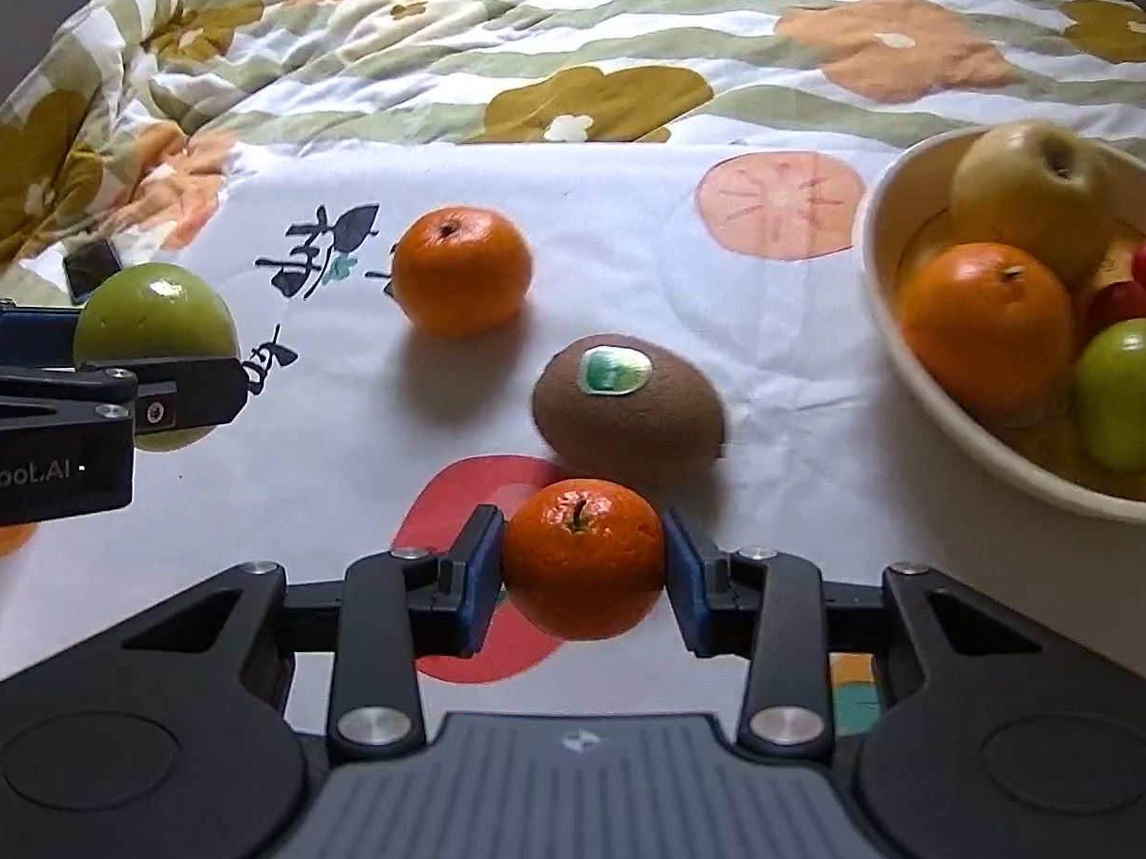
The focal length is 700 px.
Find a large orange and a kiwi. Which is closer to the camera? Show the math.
Large orange: pixel (461, 268), depth ≈ 26.5 cm
Kiwi: pixel (628, 412), depth ≈ 21.2 cm
Depths: 21.2 < 26.5
Closer to the camera: kiwi
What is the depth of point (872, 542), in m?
0.203
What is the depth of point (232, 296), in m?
0.339
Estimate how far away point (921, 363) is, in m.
0.205
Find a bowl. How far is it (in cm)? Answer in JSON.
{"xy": [910, 196], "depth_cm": 26.3}
